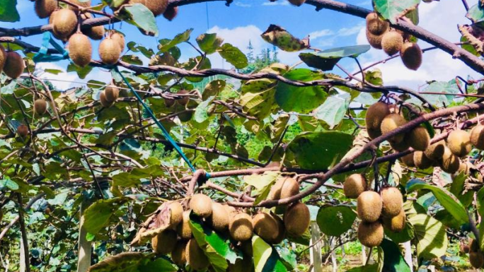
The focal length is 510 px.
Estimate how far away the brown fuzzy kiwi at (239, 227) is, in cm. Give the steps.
Endpoints: (241, 212), (241, 242)
Actual size ≈ 4.9 cm
Size in pixels = 242 - 212 = 30 px
Distance = focal length · actual size / size in pixels = 510 · 4.9 / 30 = 83.3 cm
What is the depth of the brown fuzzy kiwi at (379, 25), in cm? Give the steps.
Endpoints: (366, 15), (386, 31)
Actual size ≈ 4.5 cm
Size in pixels = √((386 - 366)² + (31 - 15)²) = 26 px
Distance = focal length · actual size / size in pixels = 510 · 4.5 / 26 = 88.3 cm
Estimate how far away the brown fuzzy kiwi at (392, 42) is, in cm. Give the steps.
Endpoints: (392, 29), (392, 55)
Actual size ≈ 4.7 cm
Size in pixels = 55 - 29 = 26 px
Distance = focal length · actual size / size in pixels = 510 · 4.7 / 26 = 92.2 cm
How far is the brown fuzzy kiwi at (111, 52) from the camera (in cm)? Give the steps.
Endpoints: (110, 38), (110, 64)
Actual size ≈ 6.1 cm
Size in pixels = 64 - 38 = 26 px
Distance = focal length · actual size / size in pixels = 510 · 6.1 / 26 = 119.7 cm
